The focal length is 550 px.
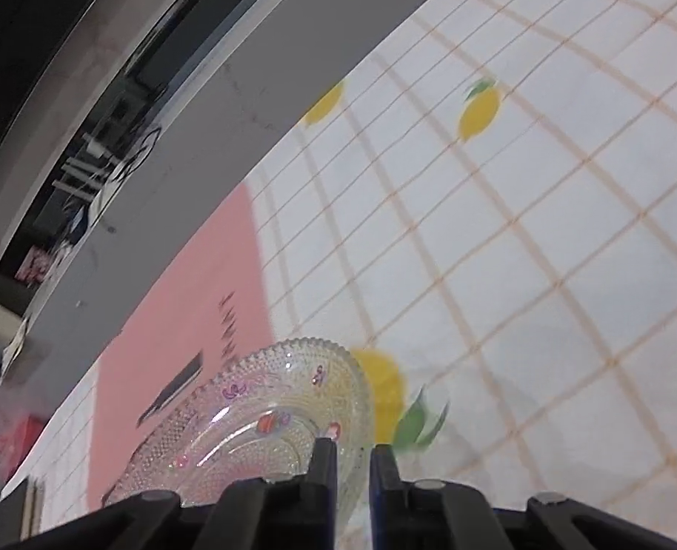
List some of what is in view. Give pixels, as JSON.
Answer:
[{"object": "like glass plate", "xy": [275, 420]}]

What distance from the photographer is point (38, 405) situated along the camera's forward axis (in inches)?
75.21

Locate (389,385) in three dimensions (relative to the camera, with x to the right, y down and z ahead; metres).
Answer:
(0.026, 0.056, 0.281)

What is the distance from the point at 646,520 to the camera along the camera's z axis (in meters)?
0.159

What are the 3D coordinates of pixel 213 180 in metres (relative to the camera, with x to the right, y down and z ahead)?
(-0.358, -0.273, 1.563)

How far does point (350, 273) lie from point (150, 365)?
25.9cm

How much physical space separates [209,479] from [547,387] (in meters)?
0.139

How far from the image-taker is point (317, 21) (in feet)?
4.434

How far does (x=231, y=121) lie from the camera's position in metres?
1.470

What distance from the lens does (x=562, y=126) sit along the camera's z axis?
0.279 m

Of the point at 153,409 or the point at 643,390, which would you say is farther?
the point at 153,409

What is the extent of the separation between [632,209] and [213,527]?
0.223 metres

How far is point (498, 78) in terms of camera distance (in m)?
0.338

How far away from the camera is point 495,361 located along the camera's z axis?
24.1 centimetres

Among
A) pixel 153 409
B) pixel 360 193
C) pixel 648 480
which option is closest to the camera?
pixel 648 480

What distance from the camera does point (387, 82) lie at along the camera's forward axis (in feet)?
1.453

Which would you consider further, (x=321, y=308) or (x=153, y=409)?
(x=153, y=409)

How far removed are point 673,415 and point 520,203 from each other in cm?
13.9
